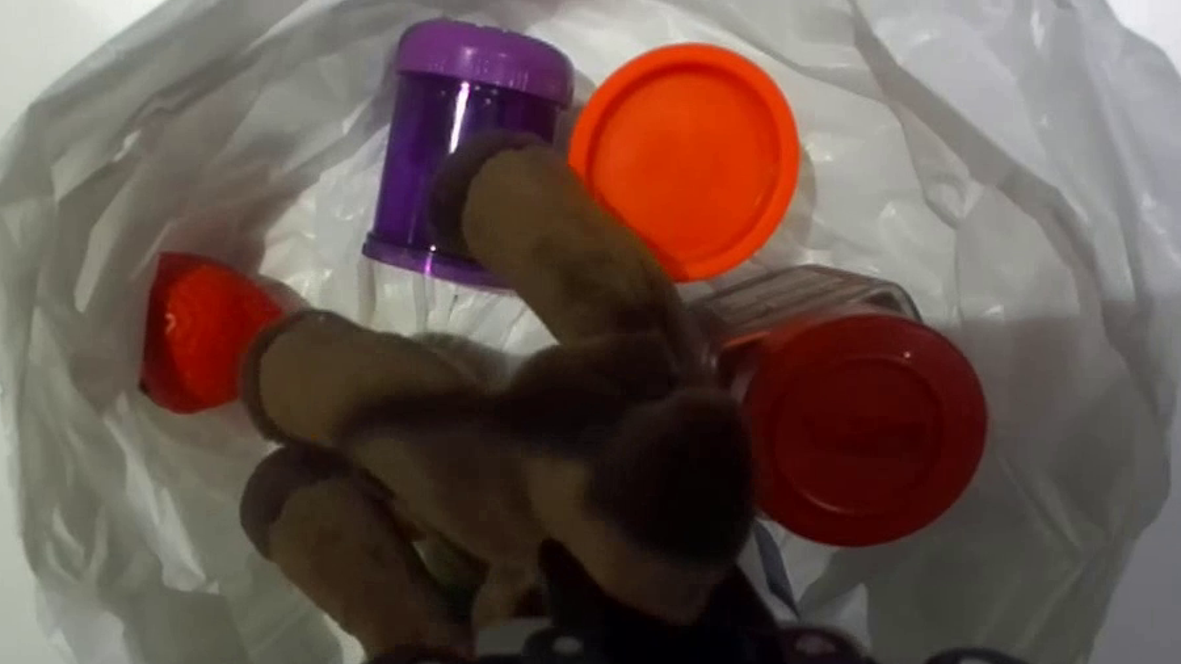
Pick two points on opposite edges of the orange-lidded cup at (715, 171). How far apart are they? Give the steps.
Physical size ≈ 5.0 cm
Edges: (616, 69), (774, 232)
Size in pixels = √((774 - 616)² + (232 - 69)²) = 227 px
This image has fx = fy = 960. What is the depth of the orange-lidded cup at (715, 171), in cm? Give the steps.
Distance = focal length · physical size / size in pixels = 960 · 5.0 / 227 = 21.1 cm
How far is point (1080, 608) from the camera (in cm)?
22.6
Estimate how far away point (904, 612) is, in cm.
27.0
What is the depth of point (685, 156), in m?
0.216
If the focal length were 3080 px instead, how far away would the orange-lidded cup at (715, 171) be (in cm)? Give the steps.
Distance = focal length · physical size / size in pixels = 3080 · 5.0 / 227 = 67.8 cm
